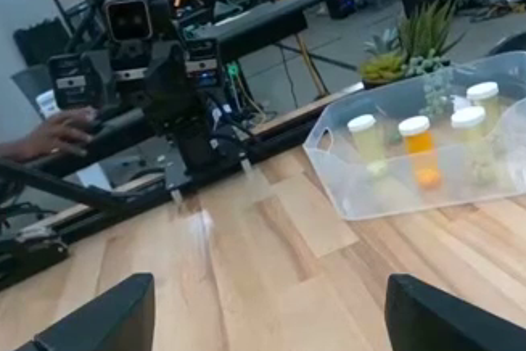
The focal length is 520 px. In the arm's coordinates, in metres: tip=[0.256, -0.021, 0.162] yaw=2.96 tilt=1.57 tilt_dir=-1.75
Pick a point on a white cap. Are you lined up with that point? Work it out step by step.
White cap: at (415, 126)
Spot straight below the gripper: below the image
Error right in the image ≈ 0.130 m
Error up in the image ≈ 0.371 m
Image right, in the arm's axes = (cos(yaw), sin(yaw)) = (cos(2.96), sin(2.96)) = (-0.984, 0.181)
Image up, in the arm's axes = (-sin(yaw), cos(yaw)) = (-0.181, -0.984)
Move = error right · image right + error up · image up = 0.130 · (-0.984, 0.181) + 0.371 · (-0.181, -0.984) = (-0.195, -0.342) m
Target = tip + move = (0.256, -0.021) + (-0.195, -0.342) = (0.061, -0.363) m
Length of the move = √((-0.195)² + (-0.342)²) = 0.394 m
Lined up (within 0.02 m)? 0.394 ≥ 0.02, so no
